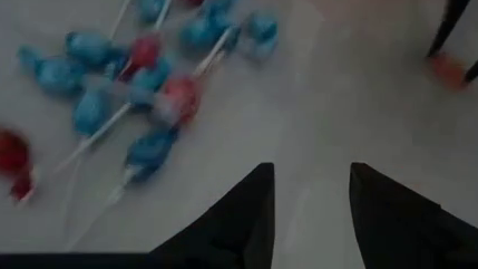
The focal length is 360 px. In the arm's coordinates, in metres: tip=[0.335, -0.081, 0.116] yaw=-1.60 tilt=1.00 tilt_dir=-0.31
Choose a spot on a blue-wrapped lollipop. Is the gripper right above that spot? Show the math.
Blue-wrapped lollipop: pixel (59, 74)
Spot straight below the gripper: (218, 260)
Error right in the image ≈ -0.104 m
Error up in the image ≈ 0.086 m
Image right, in the arm's axes = (cos(yaw), sin(yaw)) = (cos(-1.60), sin(-1.60)) = (-0.029, -1.000)
Image up, in the arm's axes = (-sin(yaw), cos(yaw)) = (1.000, -0.029)
Move = error right × image right + error up × image up = -0.104 × (-0.029, -1.000) + 0.086 × (1.000, -0.029) = (0.089, 0.102) m
New position = tip + move = (0.335, -0.081) + (0.089, 0.102) = (0.424, 0.021) m
Distance to move = √(0.089² + 0.102²) = 0.135 m
Lined up (within 0.02 m)? 0.135 ≥ 0.02, so no
